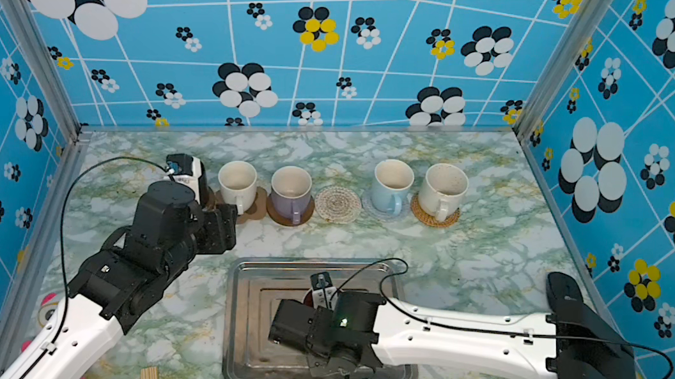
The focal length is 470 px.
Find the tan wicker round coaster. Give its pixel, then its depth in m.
(417, 210), 1.063 m
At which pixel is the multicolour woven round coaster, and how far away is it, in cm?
(335, 204), 107.3 cm
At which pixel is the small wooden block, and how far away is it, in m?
(149, 376), 0.827 m
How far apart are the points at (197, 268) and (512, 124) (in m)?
0.92
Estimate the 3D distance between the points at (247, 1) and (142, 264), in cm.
66.4
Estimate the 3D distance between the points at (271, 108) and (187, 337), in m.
0.61
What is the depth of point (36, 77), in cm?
109.6
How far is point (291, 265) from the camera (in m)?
0.99
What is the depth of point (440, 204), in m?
0.98
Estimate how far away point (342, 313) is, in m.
0.56
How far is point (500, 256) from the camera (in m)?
0.99
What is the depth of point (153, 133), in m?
1.23
